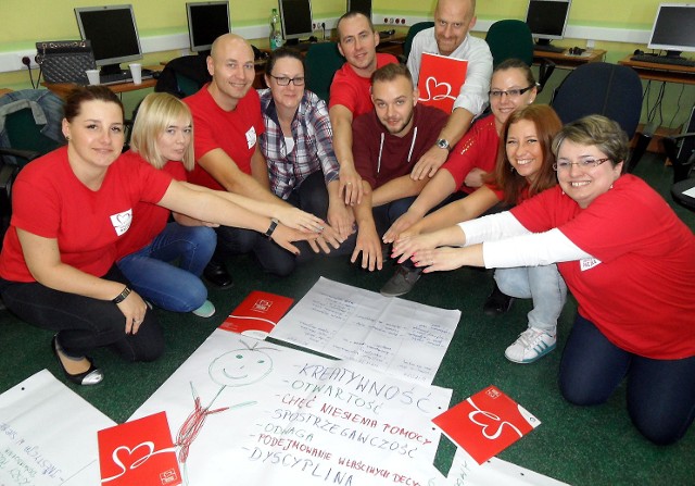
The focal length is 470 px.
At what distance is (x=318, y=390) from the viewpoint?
5.11 feet

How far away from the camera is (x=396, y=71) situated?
2027 mm

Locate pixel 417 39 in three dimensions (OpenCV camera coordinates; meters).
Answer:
(0.45, -1.30, 2.97)

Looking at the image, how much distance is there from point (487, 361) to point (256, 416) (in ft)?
2.97

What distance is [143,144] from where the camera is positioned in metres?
1.83

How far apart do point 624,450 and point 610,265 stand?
59cm

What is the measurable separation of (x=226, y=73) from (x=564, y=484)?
1.99 metres

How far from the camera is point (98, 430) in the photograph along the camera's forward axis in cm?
142

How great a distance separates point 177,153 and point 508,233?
1.32m

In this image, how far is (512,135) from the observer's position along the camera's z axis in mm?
1712

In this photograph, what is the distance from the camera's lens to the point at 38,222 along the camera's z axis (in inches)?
55.1

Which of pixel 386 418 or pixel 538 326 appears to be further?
pixel 538 326

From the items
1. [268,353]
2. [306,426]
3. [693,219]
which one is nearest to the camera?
[306,426]

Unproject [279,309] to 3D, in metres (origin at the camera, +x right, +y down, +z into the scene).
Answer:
(-0.29, 0.29, 2.02)

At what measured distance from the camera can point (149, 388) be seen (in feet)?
5.38

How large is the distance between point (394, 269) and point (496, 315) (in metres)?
0.57

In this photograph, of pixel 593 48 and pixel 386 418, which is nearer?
pixel 386 418

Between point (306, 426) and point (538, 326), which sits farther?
point (538, 326)

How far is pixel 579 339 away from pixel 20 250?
1.95 meters

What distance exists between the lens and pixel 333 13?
5.71 meters

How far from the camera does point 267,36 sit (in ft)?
16.4

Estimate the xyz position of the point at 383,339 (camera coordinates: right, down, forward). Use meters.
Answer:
(0.14, 0.38, 1.82)

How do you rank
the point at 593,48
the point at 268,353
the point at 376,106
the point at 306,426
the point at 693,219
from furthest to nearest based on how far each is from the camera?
the point at 593,48
the point at 693,219
the point at 376,106
the point at 268,353
the point at 306,426
